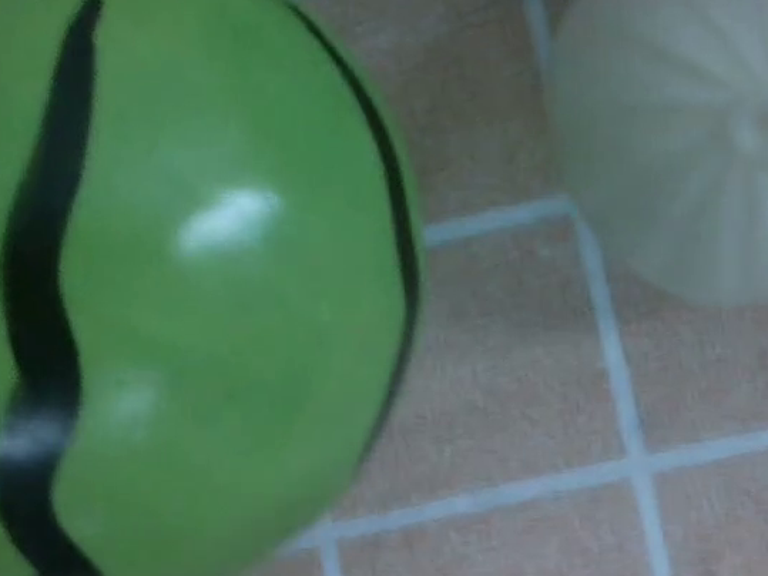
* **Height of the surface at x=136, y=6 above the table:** 2.3 inches.
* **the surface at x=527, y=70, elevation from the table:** 0.0 inches.
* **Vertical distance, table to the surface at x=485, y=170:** 0.0 inches.
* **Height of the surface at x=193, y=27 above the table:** 2.2 inches.
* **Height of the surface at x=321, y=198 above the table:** 2.2 inches.
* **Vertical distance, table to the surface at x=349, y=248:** 2.2 inches.
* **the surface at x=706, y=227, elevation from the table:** 1.4 inches.
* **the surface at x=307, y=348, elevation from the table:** 2.3 inches.
